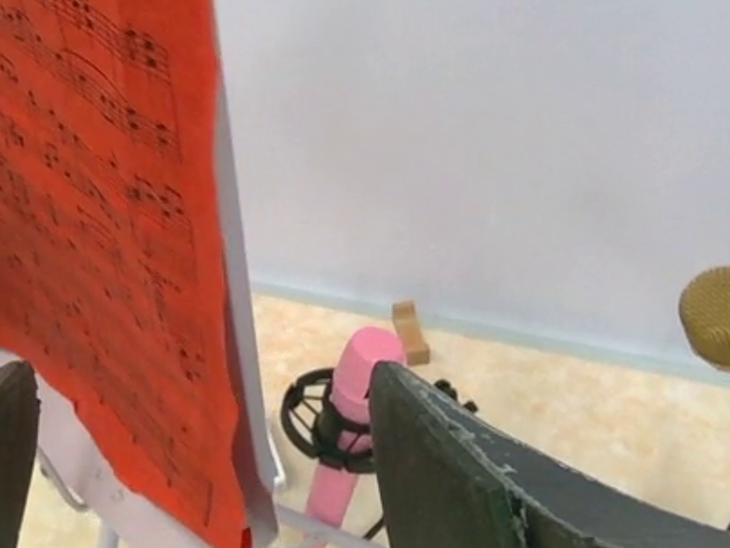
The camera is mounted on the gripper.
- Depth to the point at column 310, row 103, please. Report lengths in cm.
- The point at column 310, row 103 sits about 80.0 cm away.
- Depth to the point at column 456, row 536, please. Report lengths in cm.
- The point at column 456, row 536 sits about 9.8 cm away.
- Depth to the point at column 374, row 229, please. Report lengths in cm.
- The point at column 374, row 229 sits about 89.4 cm away.
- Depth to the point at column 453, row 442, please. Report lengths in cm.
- The point at column 453, row 442 sits about 10.4 cm away.
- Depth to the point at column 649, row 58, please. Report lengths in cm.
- The point at column 649, row 58 sits about 68.3 cm away.
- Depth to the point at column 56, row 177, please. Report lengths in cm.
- The point at column 56, row 177 sits about 18.5 cm away.
